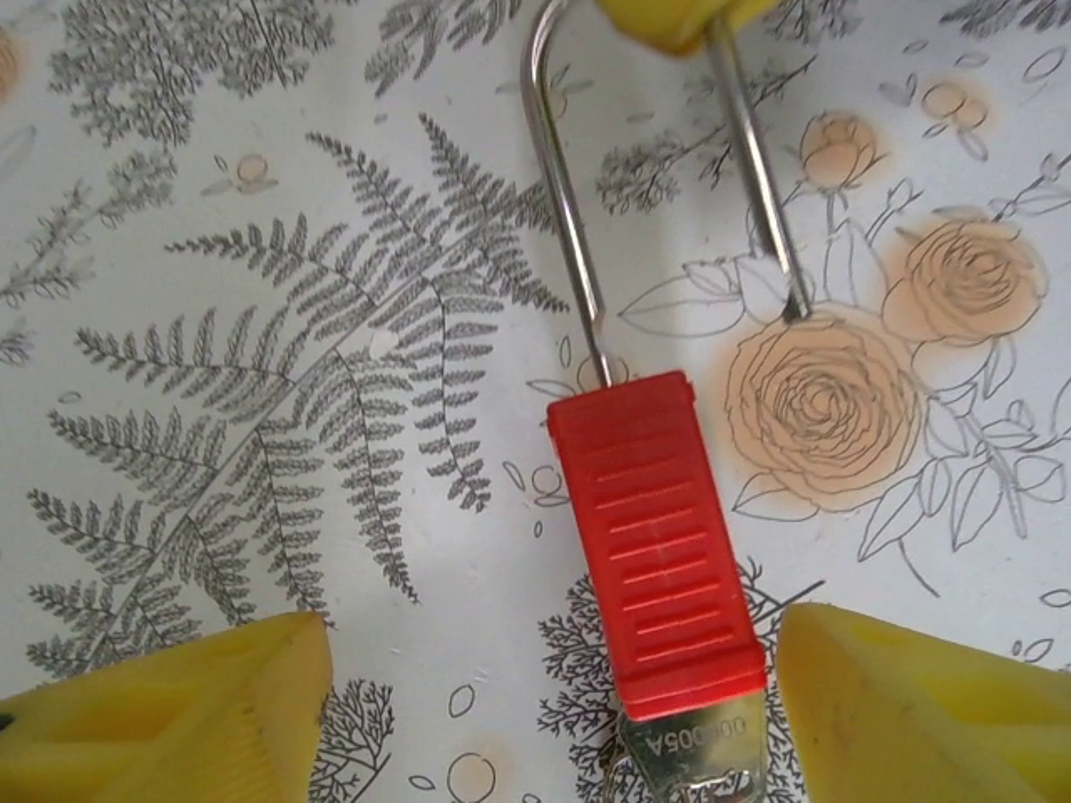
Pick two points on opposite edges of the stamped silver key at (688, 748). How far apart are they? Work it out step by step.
True size ≈ 2.5 cm
Endpoints: (627, 750), (766, 746)
Size in pixels = √((766 − 627)² + (750 − 746)²) = 139 px
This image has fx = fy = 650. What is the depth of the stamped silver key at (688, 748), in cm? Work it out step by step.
Distance = focal length × true size / size in pixels = 650 × 2.5 / 139 = 11.7 cm
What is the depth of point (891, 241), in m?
0.14
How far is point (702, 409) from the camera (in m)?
0.13
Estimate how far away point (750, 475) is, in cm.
12.9
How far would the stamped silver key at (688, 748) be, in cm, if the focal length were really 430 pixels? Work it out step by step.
Distance = focal length × true size / size in pixels = 430 × 2.5 / 139 = 7.7 cm
